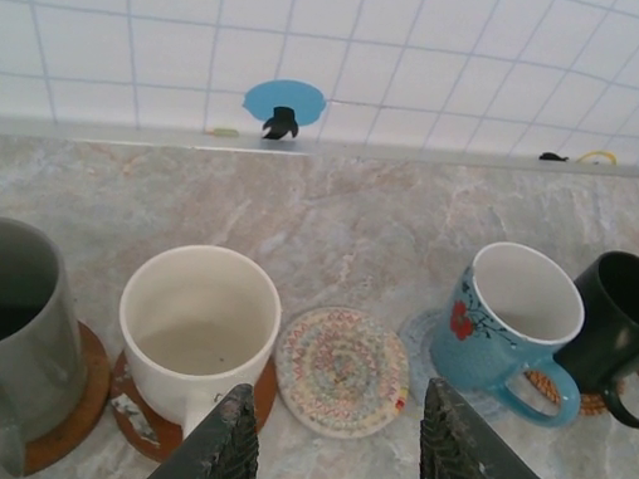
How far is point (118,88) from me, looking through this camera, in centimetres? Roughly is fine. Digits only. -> 50
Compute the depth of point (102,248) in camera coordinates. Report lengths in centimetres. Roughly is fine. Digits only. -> 40
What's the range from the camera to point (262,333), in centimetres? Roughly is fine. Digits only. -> 28
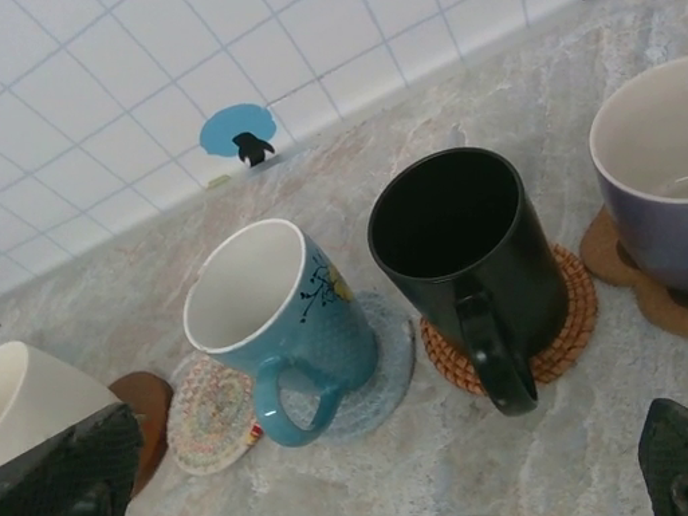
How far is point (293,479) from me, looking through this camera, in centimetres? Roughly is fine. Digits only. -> 33
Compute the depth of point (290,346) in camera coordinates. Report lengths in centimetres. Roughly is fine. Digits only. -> 27
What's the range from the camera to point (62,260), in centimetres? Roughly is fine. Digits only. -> 73
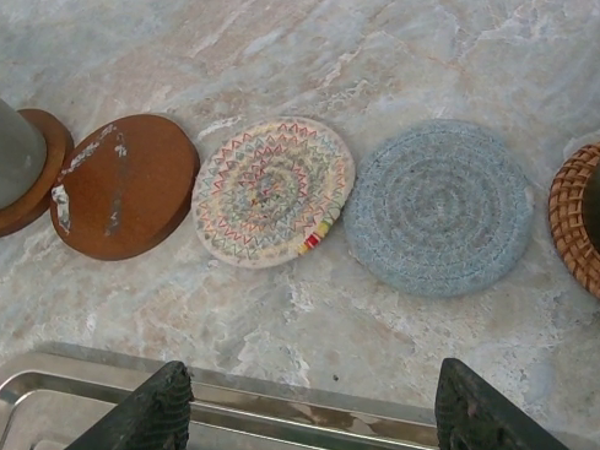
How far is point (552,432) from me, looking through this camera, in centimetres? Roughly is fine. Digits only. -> 22
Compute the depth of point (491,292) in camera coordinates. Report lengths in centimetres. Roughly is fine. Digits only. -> 25
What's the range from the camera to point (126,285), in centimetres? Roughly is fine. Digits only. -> 31
